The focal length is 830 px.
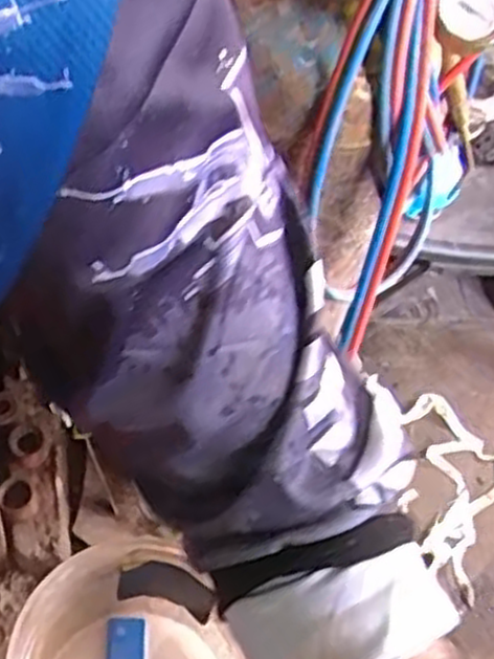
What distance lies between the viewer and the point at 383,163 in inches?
35.27

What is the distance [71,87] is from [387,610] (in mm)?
223

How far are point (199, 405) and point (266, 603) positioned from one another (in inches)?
3.59

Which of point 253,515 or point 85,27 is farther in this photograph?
point 253,515

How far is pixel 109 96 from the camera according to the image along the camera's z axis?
0.21 m

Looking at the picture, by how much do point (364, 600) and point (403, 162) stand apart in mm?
648

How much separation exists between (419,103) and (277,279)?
63.0cm

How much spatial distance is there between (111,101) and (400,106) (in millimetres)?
698

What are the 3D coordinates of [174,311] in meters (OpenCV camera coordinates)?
(-0.024, -0.006, 0.270)

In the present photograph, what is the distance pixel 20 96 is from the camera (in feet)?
0.66

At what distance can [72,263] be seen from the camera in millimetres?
243

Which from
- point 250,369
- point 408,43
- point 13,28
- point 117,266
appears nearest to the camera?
point 13,28

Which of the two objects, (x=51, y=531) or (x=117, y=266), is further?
(x=51, y=531)

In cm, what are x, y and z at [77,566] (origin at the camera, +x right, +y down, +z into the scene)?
(-22.1, 31.0, 107.1)

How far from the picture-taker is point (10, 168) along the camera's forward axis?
0.704 ft

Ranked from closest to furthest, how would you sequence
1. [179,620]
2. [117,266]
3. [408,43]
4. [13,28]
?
[13,28] → [117,266] → [408,43] → [179,620]

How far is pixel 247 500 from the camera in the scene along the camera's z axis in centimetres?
31.1

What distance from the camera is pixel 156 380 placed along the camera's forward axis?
283 millimetres

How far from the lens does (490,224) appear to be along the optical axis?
1.60 meters

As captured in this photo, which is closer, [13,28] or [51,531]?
[13,28]

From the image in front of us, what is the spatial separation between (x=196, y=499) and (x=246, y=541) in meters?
0.03

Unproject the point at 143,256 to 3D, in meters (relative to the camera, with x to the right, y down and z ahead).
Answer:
(-0.031, -0.022, 0.249)

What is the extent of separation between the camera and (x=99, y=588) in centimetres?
119.2
